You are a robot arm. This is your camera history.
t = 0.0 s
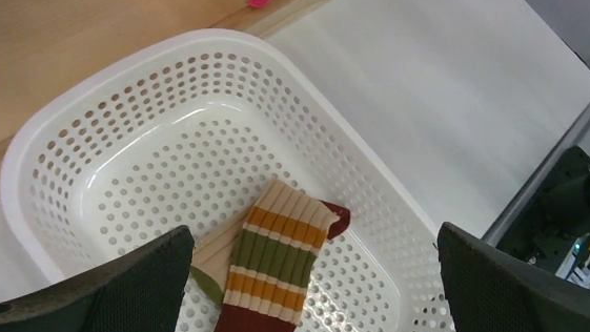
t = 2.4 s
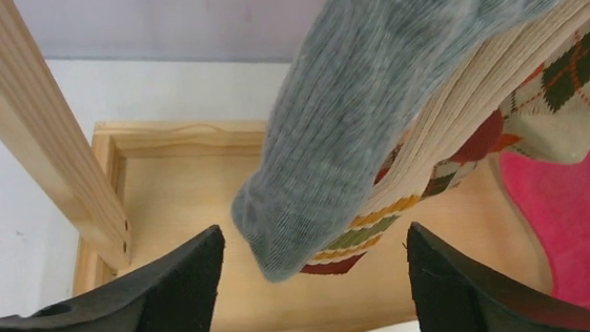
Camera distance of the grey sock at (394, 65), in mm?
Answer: 122 mm
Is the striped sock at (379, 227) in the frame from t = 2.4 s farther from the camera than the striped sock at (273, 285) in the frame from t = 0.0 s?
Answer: no
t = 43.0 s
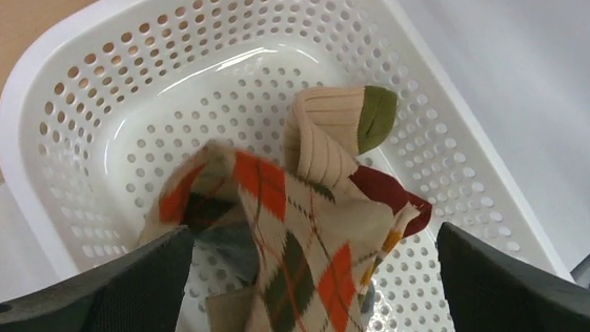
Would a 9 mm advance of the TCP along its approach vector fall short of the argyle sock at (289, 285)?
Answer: yes
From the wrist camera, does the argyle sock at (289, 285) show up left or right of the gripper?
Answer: left
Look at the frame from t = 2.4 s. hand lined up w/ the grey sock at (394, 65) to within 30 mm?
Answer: no
